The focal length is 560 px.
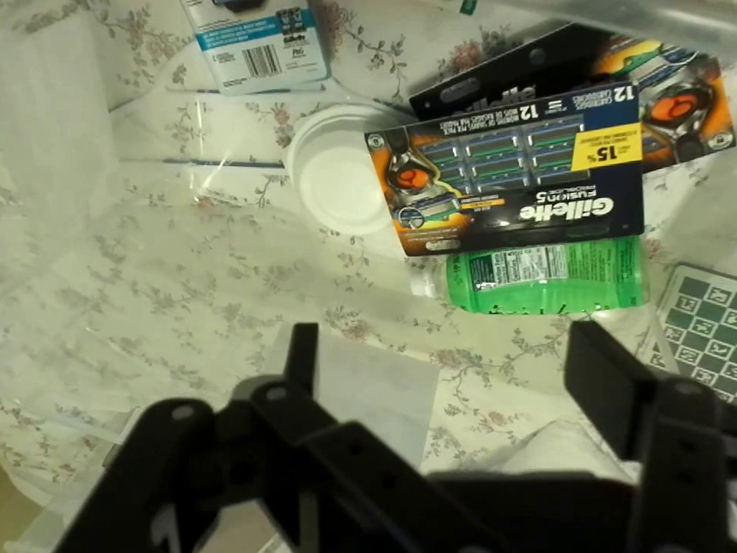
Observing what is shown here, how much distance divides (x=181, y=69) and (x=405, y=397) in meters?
0.368

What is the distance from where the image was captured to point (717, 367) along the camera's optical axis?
0.538 meters

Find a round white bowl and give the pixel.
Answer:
(340, 177)

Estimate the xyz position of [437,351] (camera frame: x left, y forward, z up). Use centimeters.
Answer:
(-8.0, 66.2, -8.8)

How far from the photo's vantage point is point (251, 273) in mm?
667

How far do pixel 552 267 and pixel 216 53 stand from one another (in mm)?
327

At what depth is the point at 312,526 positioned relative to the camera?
0.100 meters

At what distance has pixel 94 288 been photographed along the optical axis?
30.22 inches

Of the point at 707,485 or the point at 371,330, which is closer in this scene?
the point at 707,485

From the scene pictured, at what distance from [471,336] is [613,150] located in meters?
0.278

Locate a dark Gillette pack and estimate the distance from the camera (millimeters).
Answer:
(508, 185), 450 millimeters

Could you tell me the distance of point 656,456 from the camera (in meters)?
0.093

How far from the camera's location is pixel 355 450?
93 millimetres

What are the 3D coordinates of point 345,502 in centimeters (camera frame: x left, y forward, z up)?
(0.4, 8.5, -3.4)

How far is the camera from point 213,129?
0.545 meters

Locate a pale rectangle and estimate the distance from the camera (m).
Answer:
[378, 399], 0.530 m

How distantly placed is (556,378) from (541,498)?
0.578m

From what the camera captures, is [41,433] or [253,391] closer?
[253,391]

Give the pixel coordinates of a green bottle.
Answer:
[546, 277]

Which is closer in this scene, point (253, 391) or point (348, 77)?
point (253, 391)

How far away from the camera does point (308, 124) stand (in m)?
0.500

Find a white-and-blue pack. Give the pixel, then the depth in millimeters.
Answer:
(262, 47), 434 millimeters
